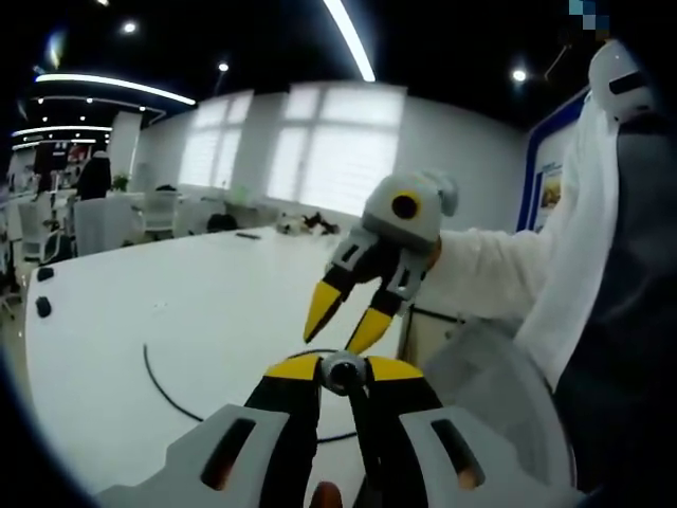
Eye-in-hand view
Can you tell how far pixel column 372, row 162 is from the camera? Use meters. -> 2.430 m
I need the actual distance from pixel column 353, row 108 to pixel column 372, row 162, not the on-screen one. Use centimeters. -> 78.1 cm
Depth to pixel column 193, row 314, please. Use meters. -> 0.483 m
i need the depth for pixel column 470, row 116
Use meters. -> 1.974 m
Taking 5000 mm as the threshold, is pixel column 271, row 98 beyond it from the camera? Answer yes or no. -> No
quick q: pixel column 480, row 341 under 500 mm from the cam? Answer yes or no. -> Yes
